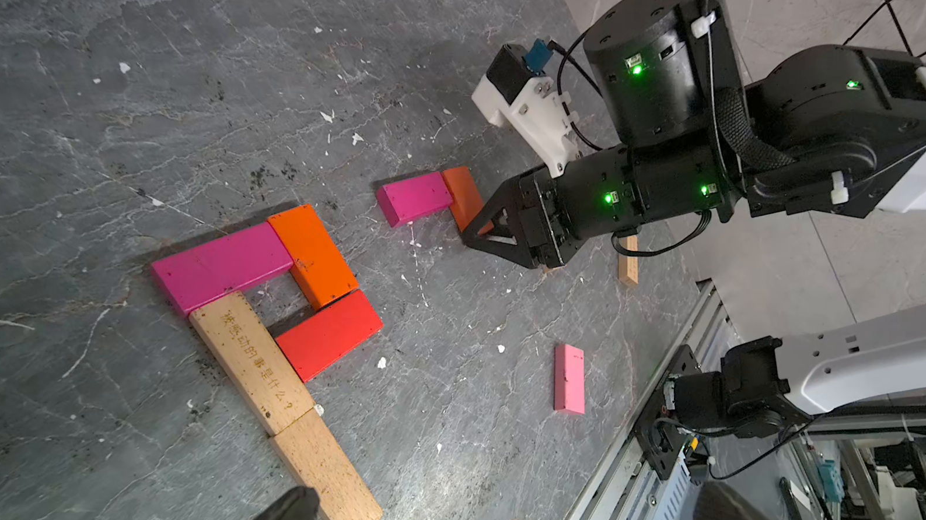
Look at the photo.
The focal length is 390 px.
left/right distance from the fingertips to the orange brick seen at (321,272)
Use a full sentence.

The sideways correction needed to align the end effector with the orange brick seen at (321,272) is 11.7 centimeters left.

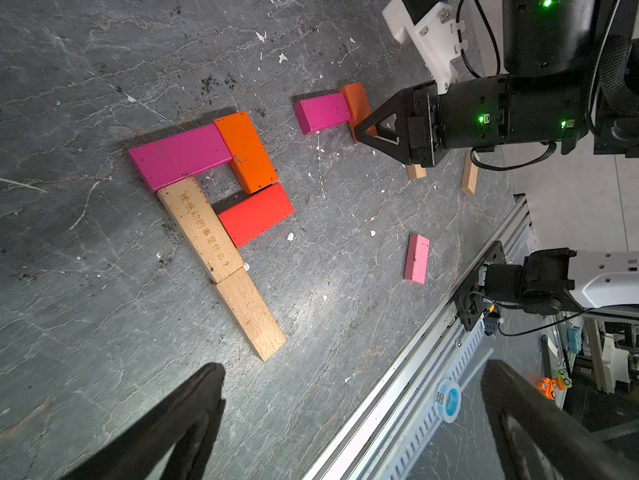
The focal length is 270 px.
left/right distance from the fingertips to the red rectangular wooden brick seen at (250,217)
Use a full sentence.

The sideways correction needed to align the end effector with the red rectangular wooden brick seen at (250,217) is 8.5 centimeters left.

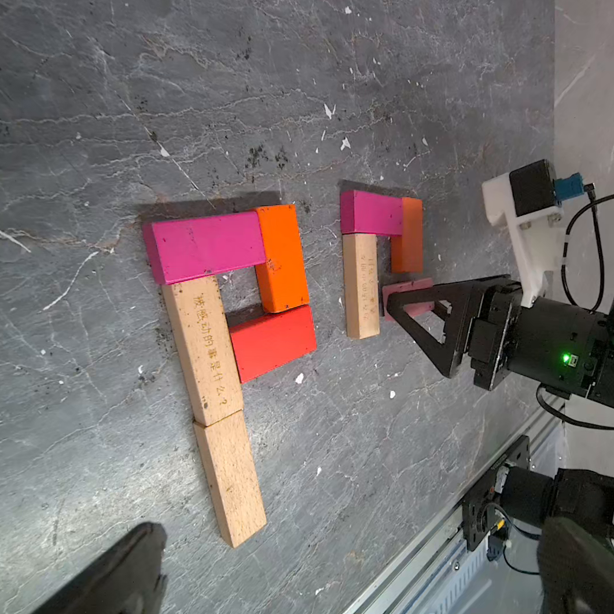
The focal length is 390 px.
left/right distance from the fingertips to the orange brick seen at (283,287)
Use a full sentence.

The sideways correction needed to align the end effector with the orange brick seen at (283,287) is 4.3 centimeters left.

